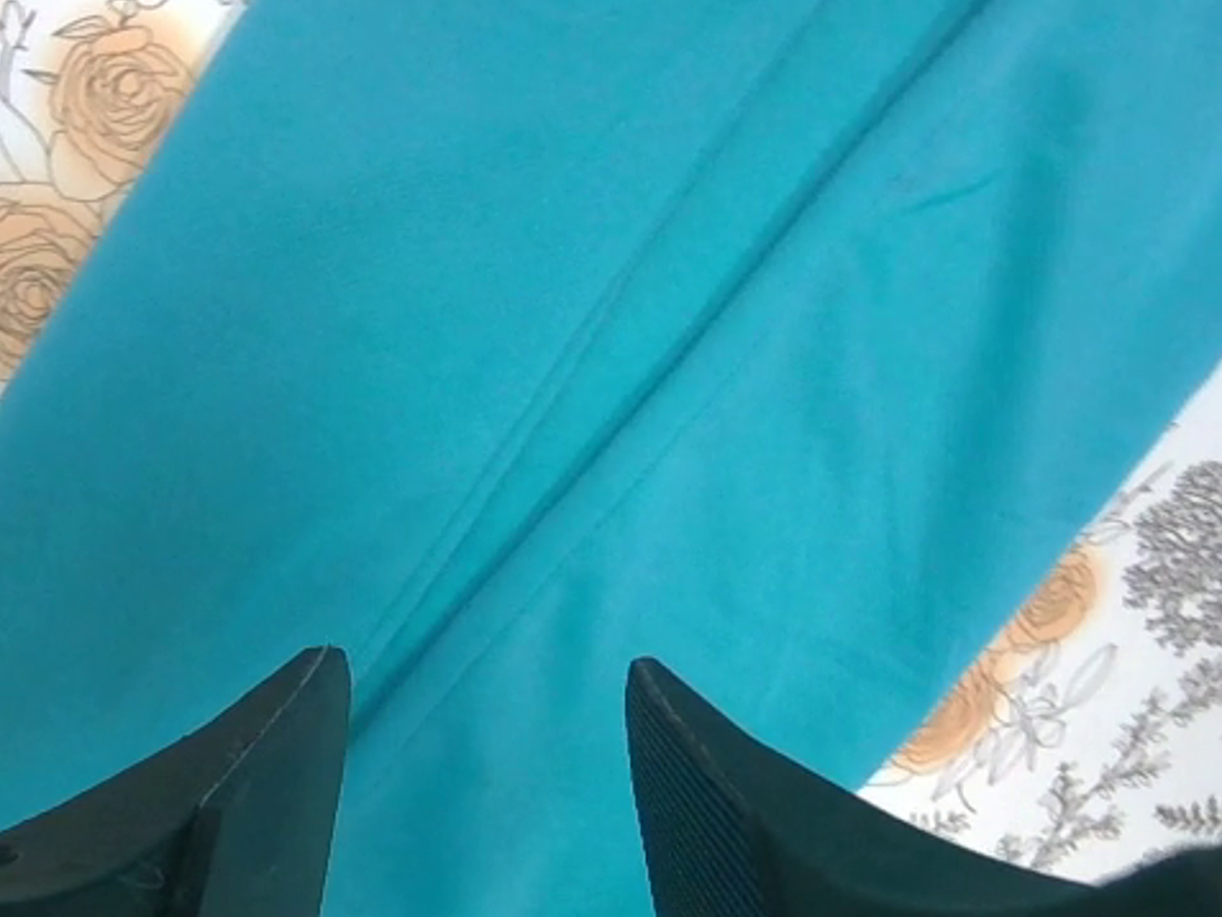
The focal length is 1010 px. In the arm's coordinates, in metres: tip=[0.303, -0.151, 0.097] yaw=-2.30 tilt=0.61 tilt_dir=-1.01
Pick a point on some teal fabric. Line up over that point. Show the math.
Teal fabric: pixel (572, 300)
Where the gripper would land: (411, 531)
Offset right in the picture ≈ 0.035 m
Offset up in the picture ≈ 0.050 m
Picture right, in the arm's axes = (cos(yaw), sin(yaw)) = (cos(-2.30), sin(-2.30)) = (-0.666, -0.746)
Picture up, in the arm's axes = (-sin(yaw), cos(yaw)) = (0.746, -0.666)
Move = offset right × picture right + offset up × picture up = 0.035 × (-0.666, -0.746) + 0.050 × (0.746, -0.666) = (0.014, -0.059) m
Target = tip + move = (0.303, -0.151) + (0.014, -0.059) = (0.317, -0.210) m
Length of the move = √(0.014² + (-0.059)²) = 0.061 m
Lined up already (within 0.02 m)? 0.061 ≥ 0.02, so no
